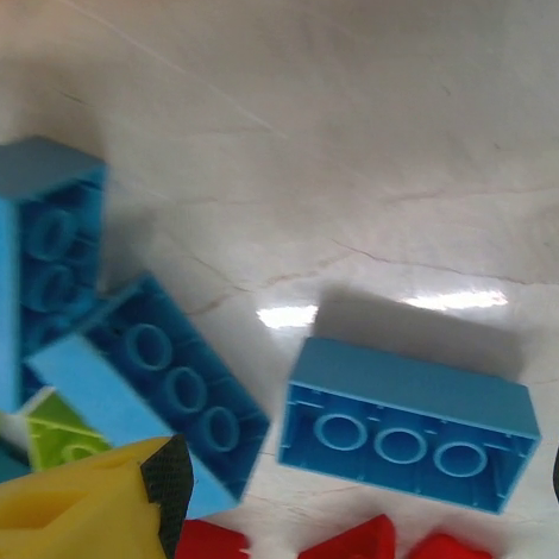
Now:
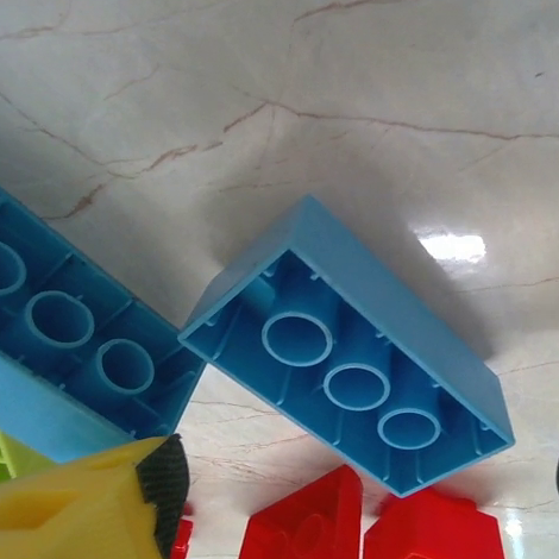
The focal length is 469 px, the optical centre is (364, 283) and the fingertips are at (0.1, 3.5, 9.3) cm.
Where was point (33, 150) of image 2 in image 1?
[185, 269]
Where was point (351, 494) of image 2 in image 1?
[387, 540]
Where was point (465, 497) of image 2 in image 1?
[483, 550]
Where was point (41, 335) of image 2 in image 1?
[177, 401]
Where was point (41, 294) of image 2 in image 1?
[177, 369]
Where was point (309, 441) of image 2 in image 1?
[355, 492]
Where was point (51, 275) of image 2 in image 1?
[179, 348]
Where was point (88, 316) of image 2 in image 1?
[204, 389]
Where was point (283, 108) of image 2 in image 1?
[365, 255]
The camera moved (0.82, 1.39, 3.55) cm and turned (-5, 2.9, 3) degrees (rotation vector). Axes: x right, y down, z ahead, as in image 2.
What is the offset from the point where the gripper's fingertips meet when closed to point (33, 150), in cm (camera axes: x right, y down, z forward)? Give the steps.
Match in image 1: (185, 269)
Lens distortion: small
Without the rotation = (185, 269) rotated by (5, -2.9, -3) degrees = (155, 237)
Shift in x = 155 − 33 = 122 px
Pixels from centre = 155 − 364 = -209 px
Depth = (focal length × move right − pixels from centre × move ahead) ÷ shift = (469 × 0.82 − (-209) × 3.55) ÷ 122 = (384.58 − (-741.95)) ÷ 122 = 1126.53 ÷ 122 = 9.2 cm
Right of the camera = (x − centre x) × depth ÷ focal length = (33 − 364) × 9.2 ÷ 469 = -6.5 cm
Down from the camera = (y − centre y) × depth ÷ focal length = (150 − 283) × 9.2 ÷ 469 = -2.6 cm
From the fingertips = (right, down, depth) − fingertips = (-6.5, -2.6, 9.2) − (0.1, 3.5, 9.3) = (-6.6, -6.1, -0.1) cm
If I closed now, would that point be between the fingertips? no
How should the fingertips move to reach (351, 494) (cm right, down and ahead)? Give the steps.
Match in image 1: (387, 540)
Lens distortion: small
Without the rotation = (387, 540) rotated by (5, -2.9, -3) degrees = (375, 488)
Shift in x = 375 − 351 = 24 px
Pixels from centre = 375 − 364 = 11 px
Depth = (focal length × move right − pixels from centre × move ahead) ÷ shift = (469 × 0.82 − 11 × 3.55) ÷ 24 = (384.58 − 39.05) ÷ 24 = 345.53 ÷ 24 = 14.4 cm
Right of the camera = (x − centre x) × depth ÷ focal length = (351 − 364) × 14.4 ÷ 469 = -0.4 cm
Down from the camera = (y − centre y) × depth ÷ focal length = (494 − 283) × 14.4 ÷ 469 = 6.5 cm
From the fingertips = (right, down, depth) − fingertips = (-0.4, 6.5, 14.4) − (0.1, 3.5, 9.3) = (-0.5, 3.0, 5.1) cm
If I closed now, would that point be between the fingertips? no
